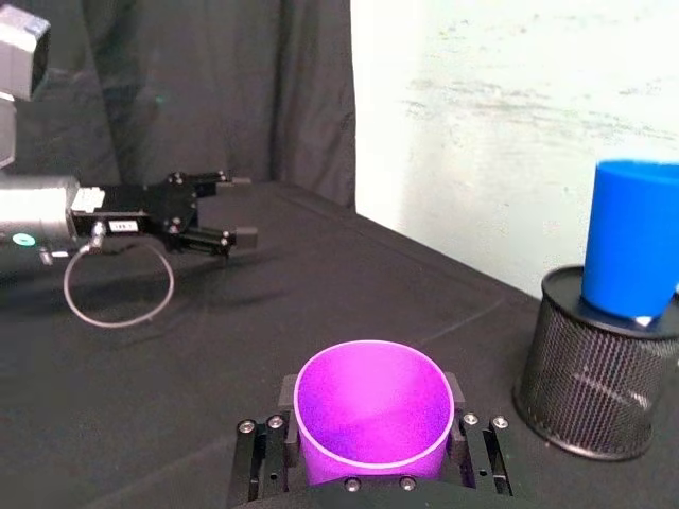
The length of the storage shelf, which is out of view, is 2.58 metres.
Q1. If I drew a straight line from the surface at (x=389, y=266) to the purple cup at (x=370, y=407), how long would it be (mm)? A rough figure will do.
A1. 360

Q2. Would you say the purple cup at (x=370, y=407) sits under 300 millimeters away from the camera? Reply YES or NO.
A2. YES

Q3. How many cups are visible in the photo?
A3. There are two cups visible in the photo.

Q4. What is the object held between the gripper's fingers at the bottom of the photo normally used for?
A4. It is a cup, which is normally used for holding drinks.

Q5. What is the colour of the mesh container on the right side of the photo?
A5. The mesh container is black.

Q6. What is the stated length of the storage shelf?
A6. The stated length of the storage shelf is 2.58 metres.

